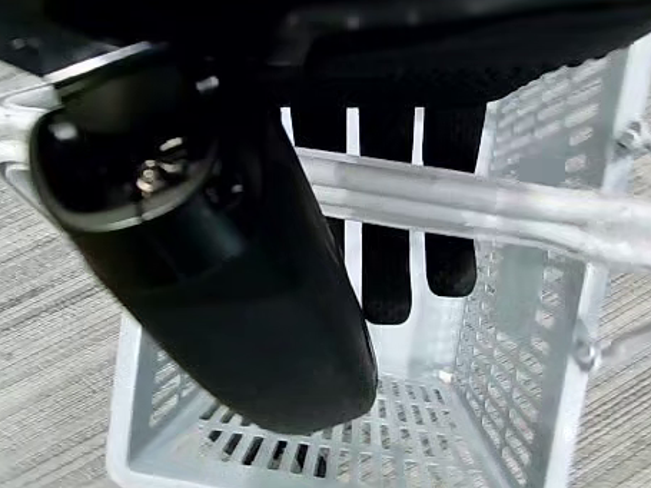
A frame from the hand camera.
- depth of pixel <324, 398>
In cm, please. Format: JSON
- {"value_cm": 9.6}
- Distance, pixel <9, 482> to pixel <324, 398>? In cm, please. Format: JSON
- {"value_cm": 68.7}
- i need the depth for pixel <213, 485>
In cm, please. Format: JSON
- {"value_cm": 25.4}
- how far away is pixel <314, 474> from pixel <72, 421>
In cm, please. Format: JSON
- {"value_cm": 47.7}
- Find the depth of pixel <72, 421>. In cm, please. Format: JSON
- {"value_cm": 59.7}
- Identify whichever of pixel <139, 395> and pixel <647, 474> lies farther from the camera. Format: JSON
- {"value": "pixel <647, 474>"}
